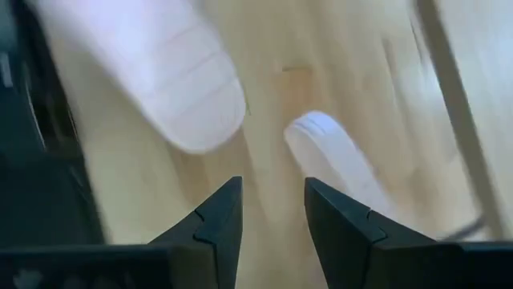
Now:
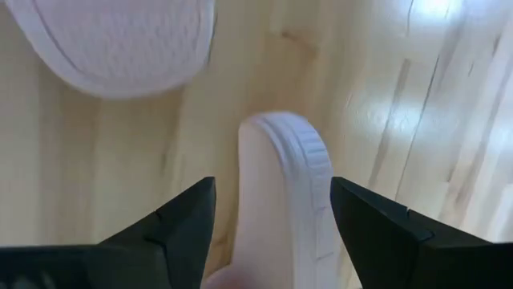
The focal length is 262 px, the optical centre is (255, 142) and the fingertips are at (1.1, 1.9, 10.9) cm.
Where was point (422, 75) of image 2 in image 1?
[406, 44]
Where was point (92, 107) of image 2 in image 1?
[200, 162]
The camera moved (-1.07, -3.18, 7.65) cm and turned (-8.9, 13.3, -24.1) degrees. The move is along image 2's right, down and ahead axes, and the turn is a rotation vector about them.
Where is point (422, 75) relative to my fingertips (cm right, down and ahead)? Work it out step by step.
Same point in image 1: (406, 44)
Lens distortion: small
Corrected for the turn = (406, 44) rotated by (8.9, -13.3, 24.1) degrees = (372, 66)
Parallax in x = 372 - 422 = -50 px
Pixels from centre = 372 - 255 = 117 px
Depth = (focal length * move right - pixels from centre * move ahead) / parallax = (262 * (-1.07) - 117 * 7.65) / (-50) = (-280.34 - 895.05) / (-50) = -1175.39 / (-50) = 23.5 cm
Right of the camera ≈ 15.2 cm
Down from the camera ≈ -6.1 cm
From the fingertips = (right, down, depth) - fingertips = (15.2, -6.1, 23.5) - (1.1, 1.9, 10.9) = (14.1, -8.0, 12.6) cm
Would the fingertips close on that exact spot? no
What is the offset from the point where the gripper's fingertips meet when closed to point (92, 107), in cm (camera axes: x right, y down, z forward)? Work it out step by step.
Same point in image 1: (200, 162)
Lens distortion: small
Corrected for the turn = (200, 162) rotated by (8.9, -13.3, 24.1) degrees = (138, 82)
Parallax in x = 138 - 92 = 46 px
Pixels from centre = 138 - 255 = -117 px
Depth = (focal length * move right - pixels from centre * move ahead) / parallax = (262 * (-1.07) - (-117) * 7.65) / 46 = (-280.34 - (-895.05)) / 46 = 614.71 / 46 = 13.4 cm
Right of the camera = (x - centre x) * depth / focal length = (92 - 255) * 13.4 / 262 = -8.3 cm
Down from the camera = (y - centre y) * depth / focal length = (107 - 142) * 13.4 / 262 = -1.8 cm
From the fingertips = (right, down, depth) - fingertips = (-8.3, -1.8, 13.4) - (1.1, 1.9, 10.9) = (-9.4, -3.7, 2.5) cm
Would the fingertips close on that exact spot? no
